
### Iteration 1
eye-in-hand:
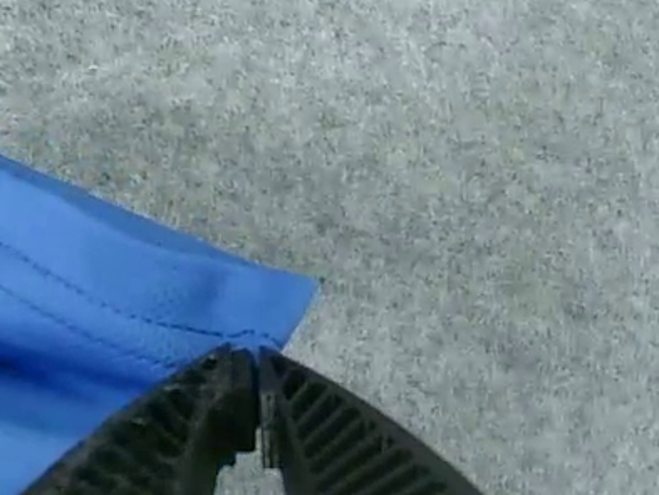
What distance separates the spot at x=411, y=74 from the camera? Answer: Close to 0.284 m.

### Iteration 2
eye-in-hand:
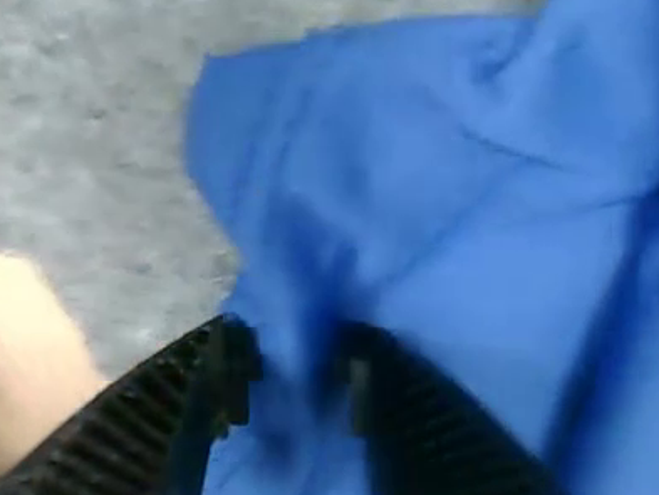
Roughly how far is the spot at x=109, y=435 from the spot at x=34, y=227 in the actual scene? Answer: My estimate is 0.044 m.
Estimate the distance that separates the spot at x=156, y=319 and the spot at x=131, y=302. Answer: Roughly 0.005 m in a straight line.
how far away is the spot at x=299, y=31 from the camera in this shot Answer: I'd say 0.100 m.
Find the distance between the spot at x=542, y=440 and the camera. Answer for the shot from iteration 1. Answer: I'd estimate 0.272 m.
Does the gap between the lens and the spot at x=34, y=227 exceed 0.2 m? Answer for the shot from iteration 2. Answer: no
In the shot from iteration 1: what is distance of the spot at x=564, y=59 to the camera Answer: It's 0.299 m away.
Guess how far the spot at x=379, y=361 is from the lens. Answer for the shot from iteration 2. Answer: Looks like 0.117 m.
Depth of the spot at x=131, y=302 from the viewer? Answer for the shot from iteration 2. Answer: The camera is 0.133 m from the spot at x=131, y=302.
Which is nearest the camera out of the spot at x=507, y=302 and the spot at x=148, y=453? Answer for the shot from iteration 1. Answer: That would be the spot at x=148, y=453.
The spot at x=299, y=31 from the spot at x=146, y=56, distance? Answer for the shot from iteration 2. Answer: The distance is about 0.022 m.
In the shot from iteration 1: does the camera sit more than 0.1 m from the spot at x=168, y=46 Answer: yes
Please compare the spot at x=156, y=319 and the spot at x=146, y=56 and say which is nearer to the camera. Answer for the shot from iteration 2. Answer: That would be the spot at x=146, y=56.
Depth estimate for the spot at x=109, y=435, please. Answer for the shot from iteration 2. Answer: Approximately 0.099 m.
